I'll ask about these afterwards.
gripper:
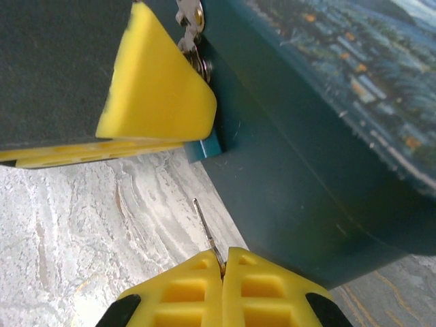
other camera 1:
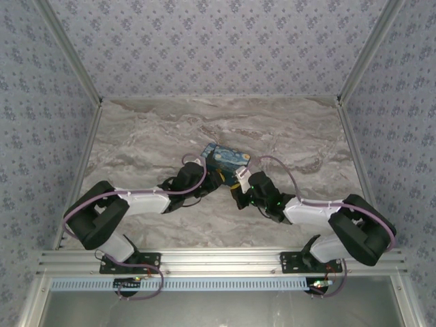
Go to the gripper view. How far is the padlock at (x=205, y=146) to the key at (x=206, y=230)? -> 72 millimetres
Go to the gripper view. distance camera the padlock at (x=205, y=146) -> 97 millimetres
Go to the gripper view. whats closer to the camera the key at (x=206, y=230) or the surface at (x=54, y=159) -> the surface at (x=54, y=159)
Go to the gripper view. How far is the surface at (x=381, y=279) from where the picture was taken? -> 128 millimetres
